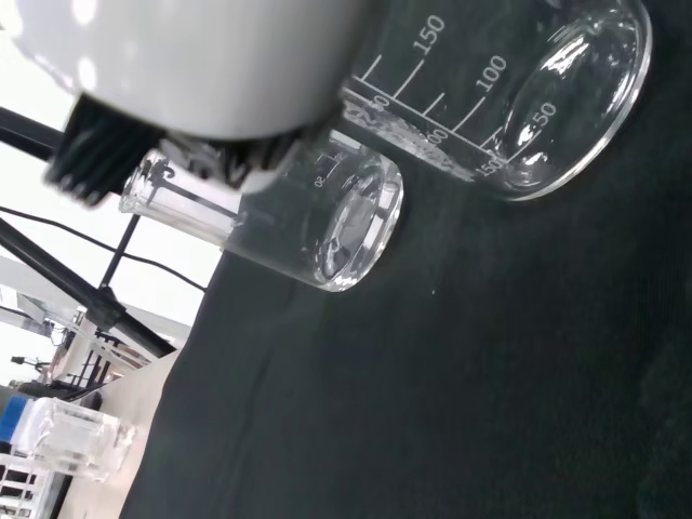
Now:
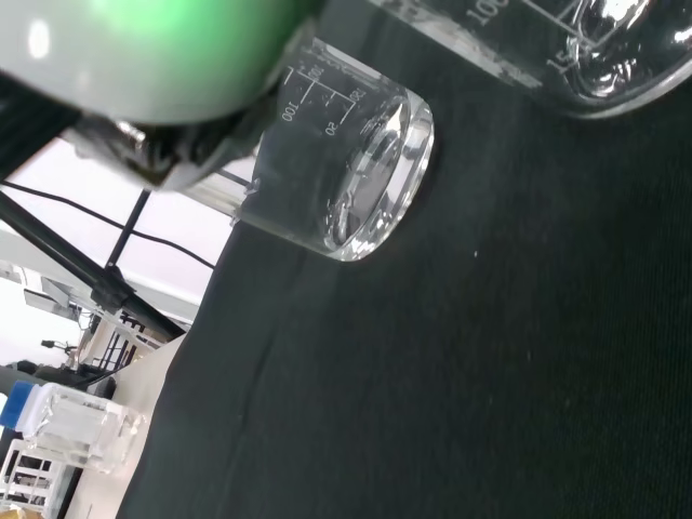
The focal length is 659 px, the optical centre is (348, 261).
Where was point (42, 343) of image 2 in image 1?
[12, 359]
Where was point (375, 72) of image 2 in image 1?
[356, 143]
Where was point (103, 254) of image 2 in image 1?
[95, 275]
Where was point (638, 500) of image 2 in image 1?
[529, 459]
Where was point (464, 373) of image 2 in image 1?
[425, 382]
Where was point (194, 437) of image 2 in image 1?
[196, 442]
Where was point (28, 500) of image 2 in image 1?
[15, 512]
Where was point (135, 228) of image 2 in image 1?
[126, 251]
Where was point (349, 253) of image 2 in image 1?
[335, 285]
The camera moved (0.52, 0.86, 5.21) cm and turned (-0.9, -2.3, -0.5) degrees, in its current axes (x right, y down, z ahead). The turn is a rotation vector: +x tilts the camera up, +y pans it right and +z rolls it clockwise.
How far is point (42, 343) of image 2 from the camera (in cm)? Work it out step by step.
Match in image 1: (12, 359)
Lens distortion: small
Corrected for the turn = (12, 359) rotated by (0.9, 2.3, 0.5) degrees = (45, 344)
Shift in x = 45 − 42 = 3 px, too small to triangulate
Estimated depth ≈ 472.6 cm
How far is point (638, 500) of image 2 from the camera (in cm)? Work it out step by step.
Match in image 1: (529, 459)
Lens distortion: small
Corrected for the turn = (529, 459) rotated by (0.9, 2.3, 0.5) degrees = (555, 452)
Shift in x = 555 − 638 = -83 px
Pixels from centre = 555 − 348 = 207 px
Depth = (focal length × move right − pixels from centre × move ahead) / shift = (659 × 0.52 − 207 × 5.21) / (-83) = (342.68 − 1078.47) / (-83) = -735.79 / (-83) = 8.9 cm
